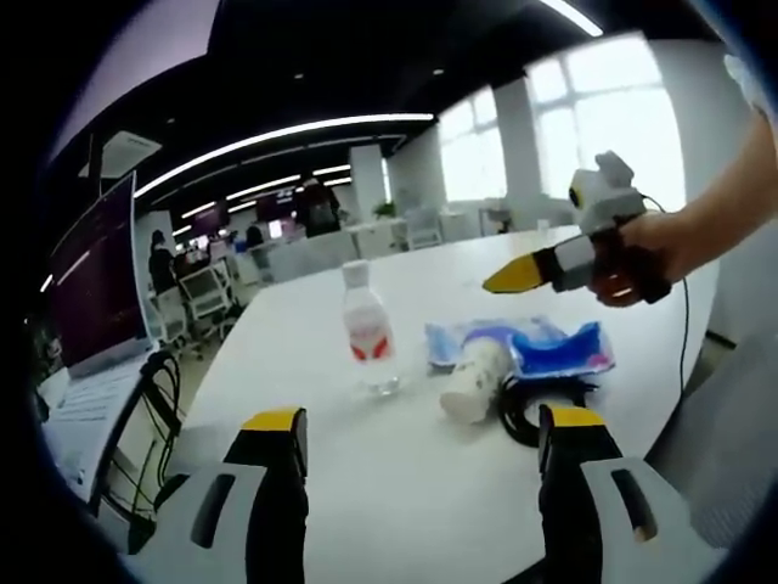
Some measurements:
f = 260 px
Input: Can I get the width of the bottle at x=366, y=319? Answer in mm. Format: JSON
Output: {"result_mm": 50}
